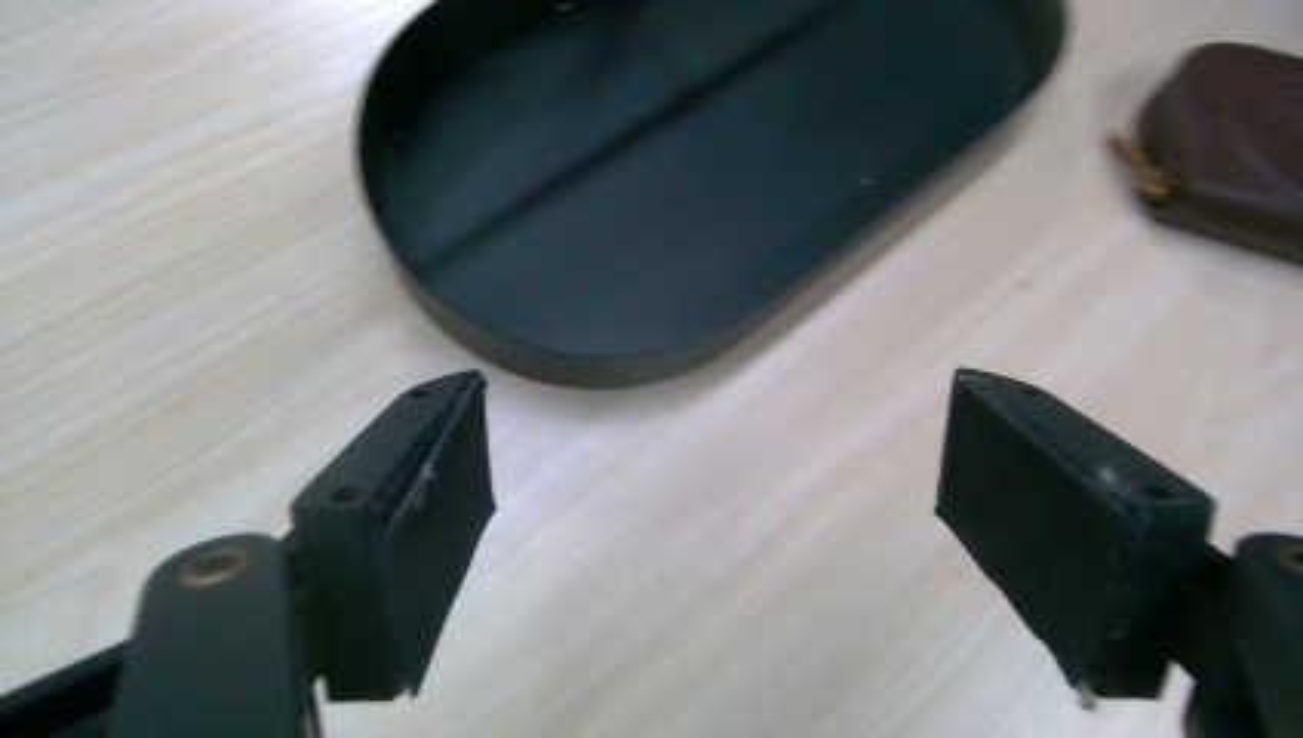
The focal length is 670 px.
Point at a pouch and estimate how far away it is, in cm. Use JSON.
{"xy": [1230, 146], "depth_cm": 25.5}
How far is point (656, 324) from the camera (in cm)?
22.6
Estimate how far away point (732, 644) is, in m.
0.193
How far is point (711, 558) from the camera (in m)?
0.201
